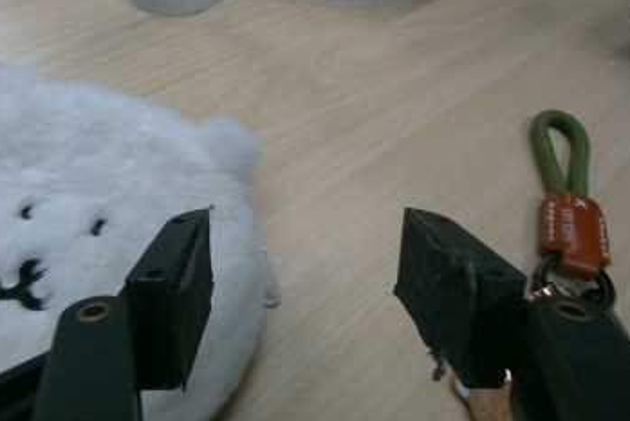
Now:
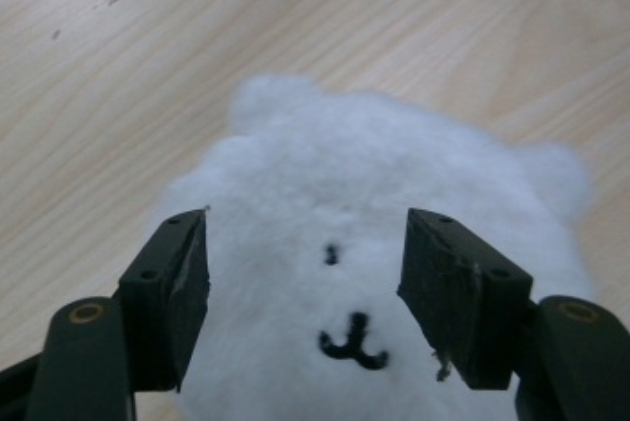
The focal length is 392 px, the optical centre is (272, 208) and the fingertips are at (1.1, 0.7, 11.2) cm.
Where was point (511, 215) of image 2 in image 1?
[185, 168]
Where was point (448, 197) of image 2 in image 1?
[137, 157]
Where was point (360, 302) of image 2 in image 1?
[36, 244]
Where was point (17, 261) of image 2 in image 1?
out of view
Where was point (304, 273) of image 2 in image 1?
out of view
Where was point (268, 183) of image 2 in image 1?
out of view
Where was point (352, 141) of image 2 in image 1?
[59, 112]
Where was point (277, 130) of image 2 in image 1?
out of view
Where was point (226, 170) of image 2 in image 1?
out of view
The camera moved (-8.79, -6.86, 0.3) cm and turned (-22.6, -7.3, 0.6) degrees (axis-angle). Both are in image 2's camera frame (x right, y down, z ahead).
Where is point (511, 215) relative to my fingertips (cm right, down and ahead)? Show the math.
Same point in image 1: (185, 168)
Lens distortion: small
Without the rotation = (185, 168) rotated by (22.6, 7.3, -0.6) degrees = (228, -1)
Disparity in x = 228 - 511 = -283 px
Pixels from centre = 228 - 272 = -44 px
Depth = (focal length * move right - pixels from centre * move ahead) / disparity = (392 * (-8.79) - (-44) * 0.3) / (-283) = (-3445.68 - (-13.2)) / (-283) = -3432.48 / (-283) = 12.1 cm
Right of the camera = (x - centre x) * depth / focal length = (511 - 272) * 12.1 / 392 = 7.4 cm
Down from the camera = (y - centre y) * depth / focal length = (215 - 208) * 12.1 / 392 = 0.2 cm
Offset = (right, down, depth) - fingertips = (7.4, 0.2, 12.1) - (1.1, 0.7, 11.2) = (6.3, -0.5, 0.9) cm
Would the fingertips close on that exact spot? no
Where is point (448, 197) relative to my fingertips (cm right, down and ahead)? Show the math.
Same point in image 1: (137, 157)
Lens distortion: small
Without the rotation = (137, 157) rotated by (22.6, 7.3, -0.6) degrees = (175, -12)
Disparity in x = 175 - 448 = -273 px
Pixels from centre = 175 - 272 = -97 px
Depth = (focal length * move right - pixels from centre * move ahead) / disparity = (392 * (-8.79) - (-97) * 0.3) / (-273) = (-3445.68 - (-29.1)) / (-273) = -3416.58 / (-273) = 12.5 cm
Right of the camera = (x - centre x) * depth / focal length = (448 - 272) * 12.5 / 392 = 5.6 cm
Down from the camera = (y - centre y) * depth / focal length = (197 - 208) * 12.5 / 392 = -0.4 cm
Offset = (right, down, depth) - fingertips = (5.6, -0.4, 12.5) - (1.1, 0.7, 11.2) = (4.5, -1.1, 1.3) cm
Would the fingertips close on that exact spot? no
